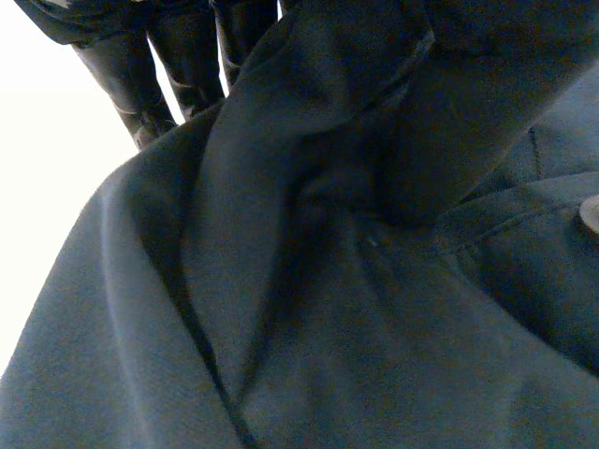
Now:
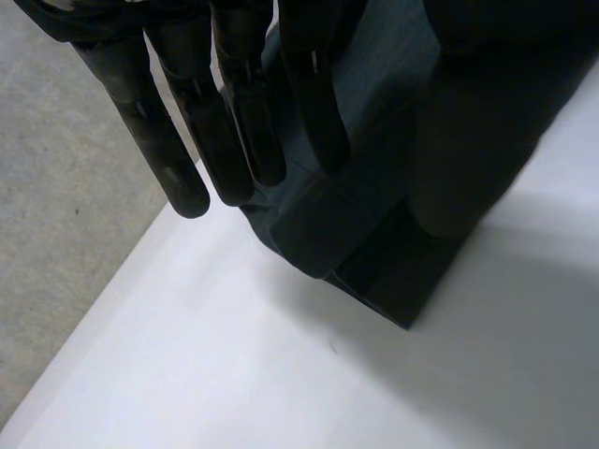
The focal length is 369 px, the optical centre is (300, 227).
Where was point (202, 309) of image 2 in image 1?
out of view
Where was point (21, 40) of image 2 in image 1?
out of view
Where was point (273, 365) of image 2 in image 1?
out of view
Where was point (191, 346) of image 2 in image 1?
out of view
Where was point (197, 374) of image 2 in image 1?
out of view
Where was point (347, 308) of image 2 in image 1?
out of view
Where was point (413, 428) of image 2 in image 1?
out of view
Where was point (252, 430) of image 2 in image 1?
out of view
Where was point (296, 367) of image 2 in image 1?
out of view
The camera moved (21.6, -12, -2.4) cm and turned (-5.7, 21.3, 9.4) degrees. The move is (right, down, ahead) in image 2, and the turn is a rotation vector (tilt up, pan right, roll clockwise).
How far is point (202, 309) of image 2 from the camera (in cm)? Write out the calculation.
In image 1: out of view, so can't triangulate
Depth ≈ 27.4 cm
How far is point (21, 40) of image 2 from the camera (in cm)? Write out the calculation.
In image 1: out of view, so can't triangulate
Depth ≈ 49.2 cm
